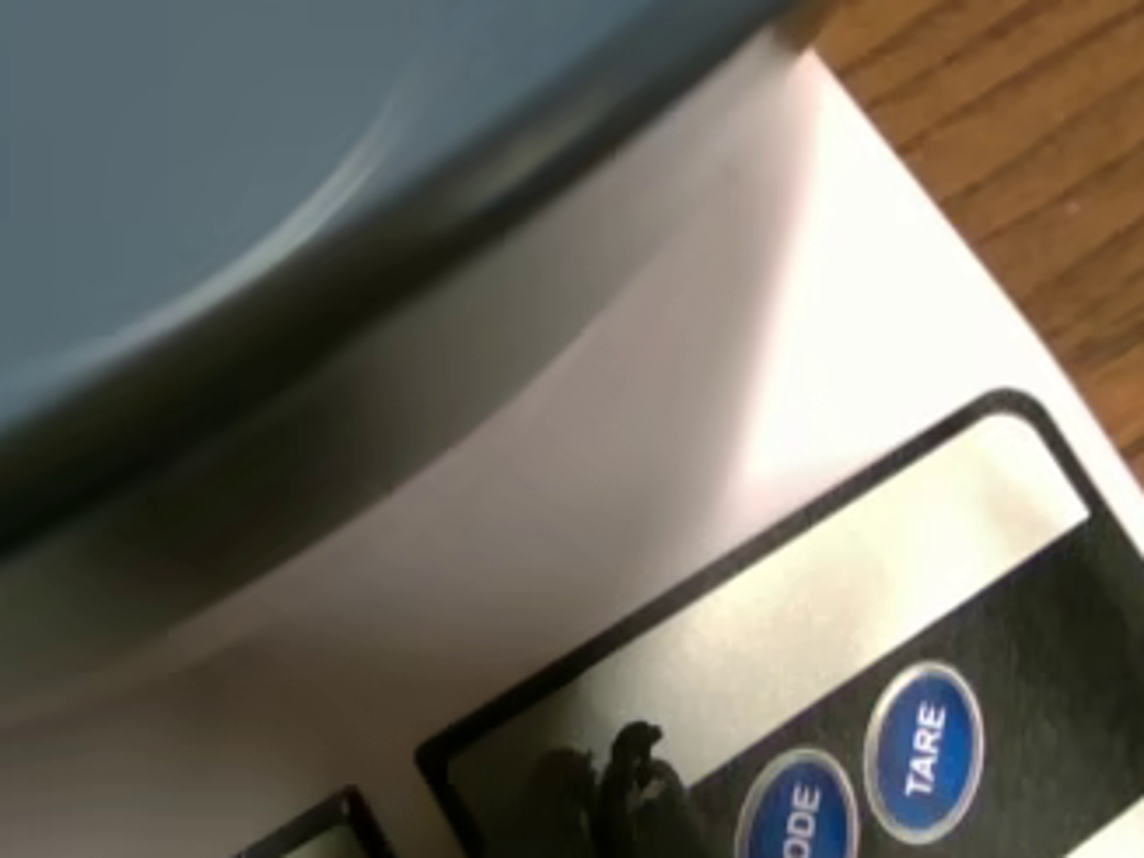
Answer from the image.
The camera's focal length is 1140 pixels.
* **the TARE button near <921, 737> width:** 11 millimetres
* **longest extent of the TARE button near <921, 737>:** 16 millimetres
* **the white scale near <92, 814> / the TARE button near <921, 737> distance:** 72 millimetres
